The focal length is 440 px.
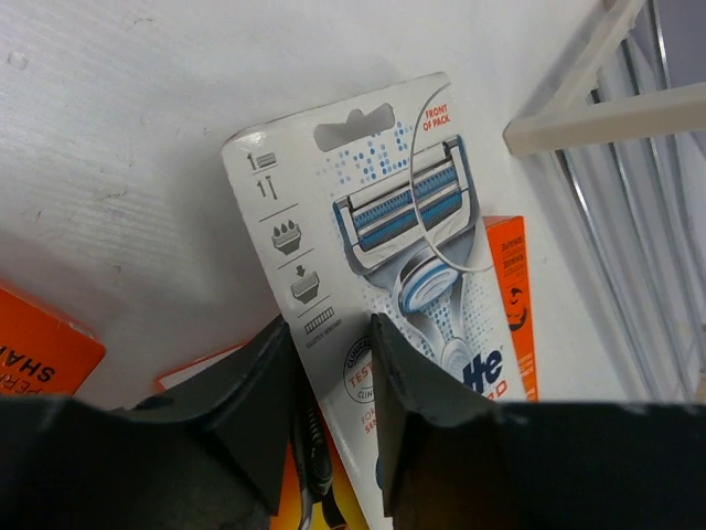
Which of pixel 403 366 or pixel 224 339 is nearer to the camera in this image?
pixel 403 366

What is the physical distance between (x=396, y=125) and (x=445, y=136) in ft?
0.081

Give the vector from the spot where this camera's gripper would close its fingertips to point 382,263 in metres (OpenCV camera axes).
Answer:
(0.016, -0.019, 0.002)

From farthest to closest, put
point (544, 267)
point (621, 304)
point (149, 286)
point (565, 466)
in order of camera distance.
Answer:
point (621, 304) > point (544, 267) > point (149, 286) > point (565, 466)

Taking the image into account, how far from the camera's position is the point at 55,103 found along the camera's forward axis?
5.01 inches

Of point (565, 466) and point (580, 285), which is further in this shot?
point (580, 285)

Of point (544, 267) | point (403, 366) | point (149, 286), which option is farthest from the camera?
point (544, 267)

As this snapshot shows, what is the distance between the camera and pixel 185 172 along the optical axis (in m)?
0.152

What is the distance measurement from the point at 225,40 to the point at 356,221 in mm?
83

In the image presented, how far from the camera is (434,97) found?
0.161 metres

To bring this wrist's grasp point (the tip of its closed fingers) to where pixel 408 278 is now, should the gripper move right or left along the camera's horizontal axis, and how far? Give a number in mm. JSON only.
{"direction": "right", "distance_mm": 26}

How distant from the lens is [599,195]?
34.7cm

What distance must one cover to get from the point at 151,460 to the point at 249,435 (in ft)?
0.088

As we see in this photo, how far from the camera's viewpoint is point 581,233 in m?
0.336

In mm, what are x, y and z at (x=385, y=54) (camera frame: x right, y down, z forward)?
(16, -101, 202)

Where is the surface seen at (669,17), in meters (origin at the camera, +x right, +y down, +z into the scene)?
(0.253, -0.201, 0.341)

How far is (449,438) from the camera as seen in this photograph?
0.036 m

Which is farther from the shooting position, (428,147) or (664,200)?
(664,200)

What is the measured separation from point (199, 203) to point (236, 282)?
0.106 feet

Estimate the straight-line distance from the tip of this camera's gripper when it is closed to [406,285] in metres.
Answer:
0.030

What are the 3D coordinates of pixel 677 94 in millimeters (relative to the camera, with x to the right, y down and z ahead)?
(150, -80, 196)

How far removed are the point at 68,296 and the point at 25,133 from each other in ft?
0.161

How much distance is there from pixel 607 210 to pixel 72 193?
37.6cm

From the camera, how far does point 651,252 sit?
1.398ft

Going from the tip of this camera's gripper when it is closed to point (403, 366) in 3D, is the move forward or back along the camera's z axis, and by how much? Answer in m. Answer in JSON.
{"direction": "back", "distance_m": 0.054}

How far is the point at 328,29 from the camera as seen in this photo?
182 millimetres

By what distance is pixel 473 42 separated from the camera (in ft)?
0.784
